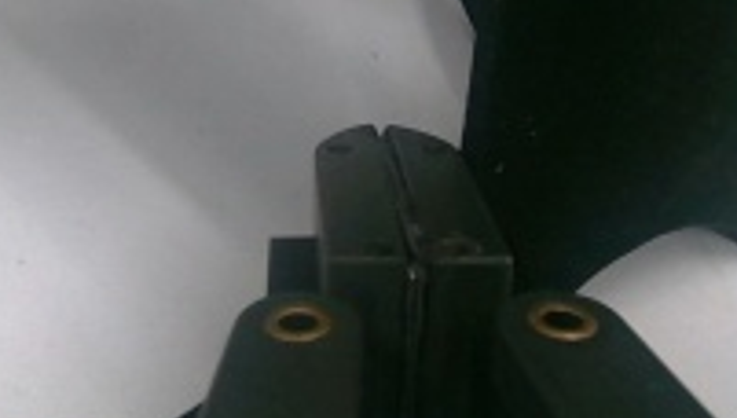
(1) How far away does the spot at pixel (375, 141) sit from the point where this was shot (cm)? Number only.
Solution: 9.9
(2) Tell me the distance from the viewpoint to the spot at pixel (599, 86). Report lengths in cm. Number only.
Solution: 9.1
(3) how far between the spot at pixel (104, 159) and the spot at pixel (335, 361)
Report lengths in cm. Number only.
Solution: 7.7
